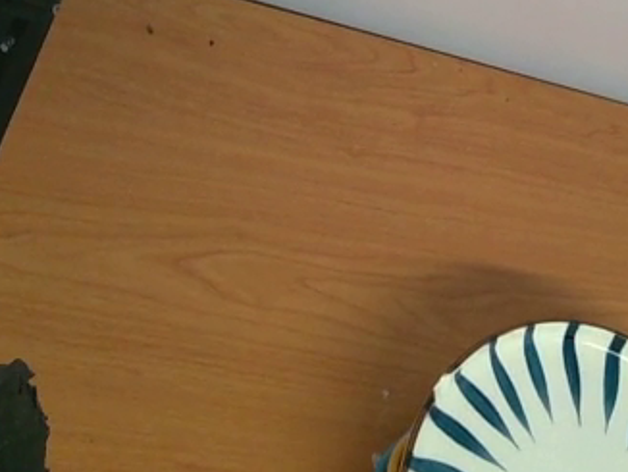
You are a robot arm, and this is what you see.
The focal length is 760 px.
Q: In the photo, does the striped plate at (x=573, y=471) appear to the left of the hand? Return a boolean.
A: False
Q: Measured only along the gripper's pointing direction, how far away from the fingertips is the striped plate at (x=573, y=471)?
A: 0.191 meters.
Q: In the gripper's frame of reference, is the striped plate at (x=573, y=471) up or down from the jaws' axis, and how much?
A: Down: 0.227 meters.
